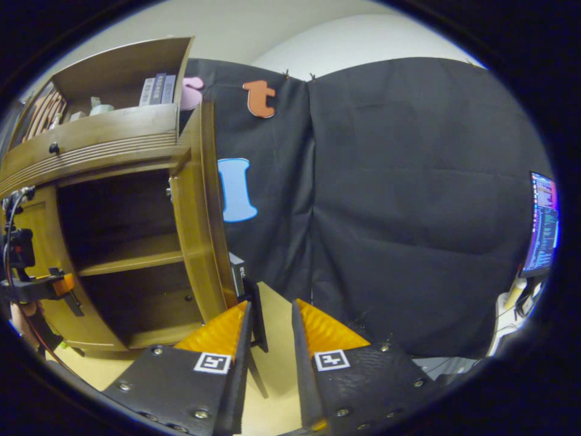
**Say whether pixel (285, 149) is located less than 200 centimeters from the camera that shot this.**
Yes.

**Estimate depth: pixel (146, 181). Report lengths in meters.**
That's 0.534 meters.

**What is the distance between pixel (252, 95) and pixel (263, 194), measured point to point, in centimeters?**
Estimated: 60.5 centimeters.

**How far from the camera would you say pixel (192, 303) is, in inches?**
Its depth is about 22.3 inches.

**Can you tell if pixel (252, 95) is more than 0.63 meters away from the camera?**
Yes.

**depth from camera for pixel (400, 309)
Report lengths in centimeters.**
About 68.6 centimeters from the camera.

